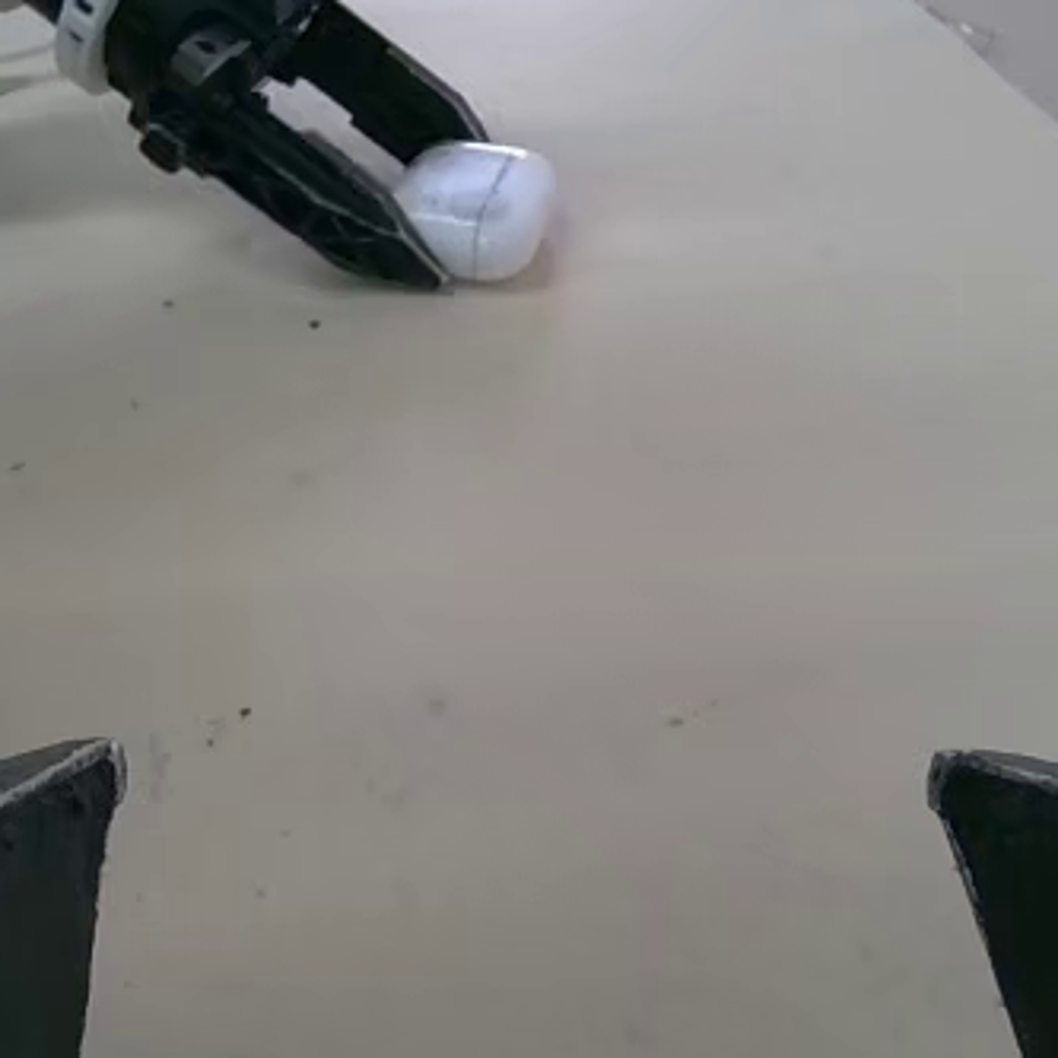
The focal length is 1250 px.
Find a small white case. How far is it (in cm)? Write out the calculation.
Pixel: (481, 211)
Edges: (400, 204), (551, 221)
Size in the image = √((551 − 400)² + (221 − 204)²) = 152 px
True size ≈ 4.1 cm
Distance = focal length × true size / size in the image = 1250 × 4.1 / 152 = 33.7 cm
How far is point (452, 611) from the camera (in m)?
0.259
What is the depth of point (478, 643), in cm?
25.4
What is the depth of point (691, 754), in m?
0.235
